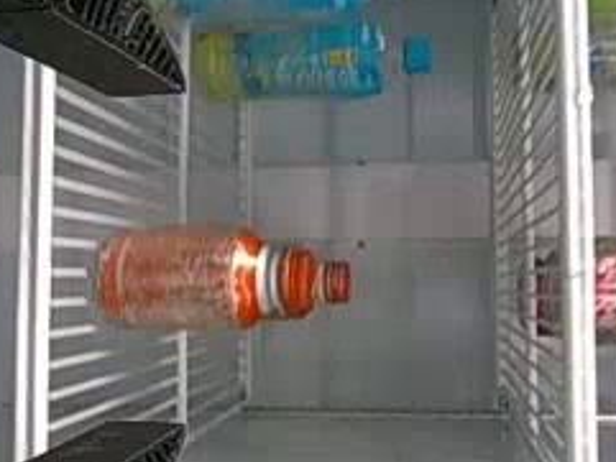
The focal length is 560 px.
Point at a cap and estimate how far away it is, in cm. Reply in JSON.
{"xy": [415, 47], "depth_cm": 47.7}
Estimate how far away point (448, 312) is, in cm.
62.3
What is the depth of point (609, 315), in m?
0.319
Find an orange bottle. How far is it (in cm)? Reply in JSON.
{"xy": [187, 276], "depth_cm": 32.9}
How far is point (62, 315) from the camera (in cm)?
57.7
